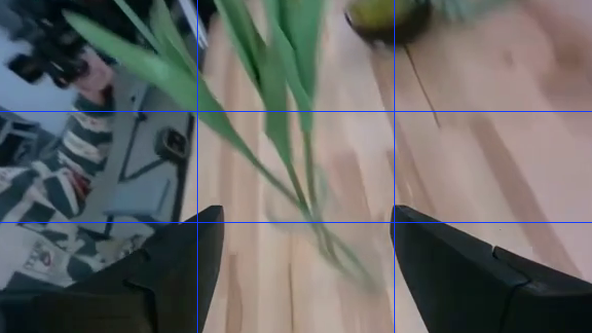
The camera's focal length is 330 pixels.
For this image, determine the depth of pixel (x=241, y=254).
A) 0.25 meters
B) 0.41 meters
B)
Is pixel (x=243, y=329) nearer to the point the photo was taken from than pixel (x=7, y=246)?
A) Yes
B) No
A)
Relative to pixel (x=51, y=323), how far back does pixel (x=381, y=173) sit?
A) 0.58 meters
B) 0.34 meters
B)
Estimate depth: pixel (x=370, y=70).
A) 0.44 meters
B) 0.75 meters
A)
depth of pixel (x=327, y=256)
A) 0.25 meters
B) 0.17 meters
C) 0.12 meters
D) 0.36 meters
D)
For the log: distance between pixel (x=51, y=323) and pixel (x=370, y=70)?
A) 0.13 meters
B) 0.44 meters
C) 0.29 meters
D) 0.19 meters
B)
